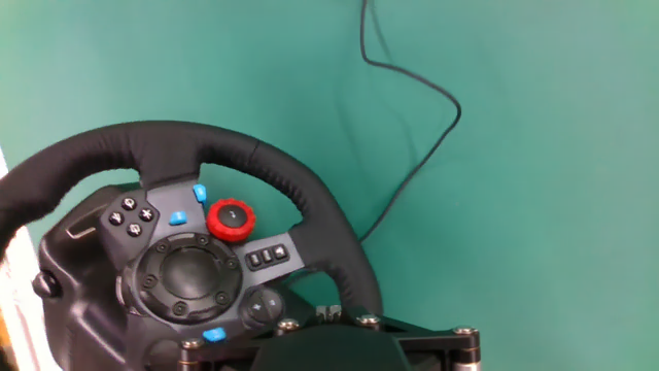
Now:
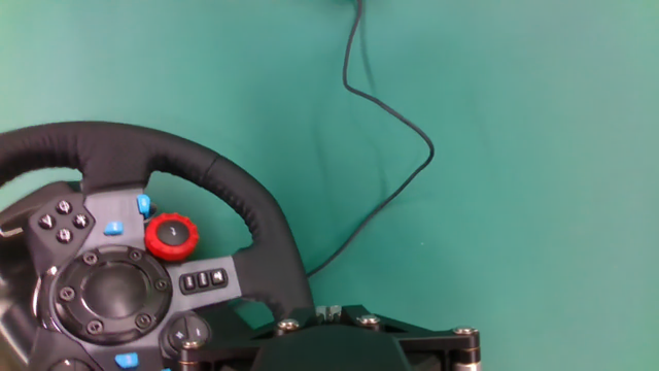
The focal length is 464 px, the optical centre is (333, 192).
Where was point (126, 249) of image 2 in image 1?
[193, 236]
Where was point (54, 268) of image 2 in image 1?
[131, 260]
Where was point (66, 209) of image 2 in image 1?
[131, 205]
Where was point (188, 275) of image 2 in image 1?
[253, 253]
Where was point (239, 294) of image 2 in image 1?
[302, 265]
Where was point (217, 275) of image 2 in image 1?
[279, 250]
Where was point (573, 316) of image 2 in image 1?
[612, 254]
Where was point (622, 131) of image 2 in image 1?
[642, 68]
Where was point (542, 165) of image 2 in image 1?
[566, 111]
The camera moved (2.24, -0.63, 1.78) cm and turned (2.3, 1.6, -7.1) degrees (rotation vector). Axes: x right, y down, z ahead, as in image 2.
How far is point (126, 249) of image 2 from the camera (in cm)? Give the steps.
In image 1: (193, 236)
Lens distortion: small
Corrected for the turn = (193, 236) rotated by (-2.3, -1.6, 7.1) degrees = (173, 237)
Shift in x = 173 - 126 = 47 px
Pixels from centre = 173 - 333 = -160 px
Depth = (focal length * move right - pixels from centre * move ahead) / shift = (464 * 2.24 - (-160) * 1.78) / 47 = (1039.36 - (-284.8)) / 47 = 1324.16 / 47 = 28.2 cm
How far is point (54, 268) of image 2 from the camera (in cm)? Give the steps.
In image 1: (131, 260)
Lens distortion: small
Corrected for the turn = (131, 260) rotated by (-2.3, -1.6, 7.1) degrees = (106, 253)
Shift in x = 106 - 54 = 52 px
Pixels from centre = 106 - 333 = -227 px
Depth = (focal length * move right - pixels from centre * move ahead) / shift = (464 * 2.24 - (-227) * 1.78) / 52 = (1039.36 - (-404.06)) / 52 = 1443.42 / 52 = 27.8 cm
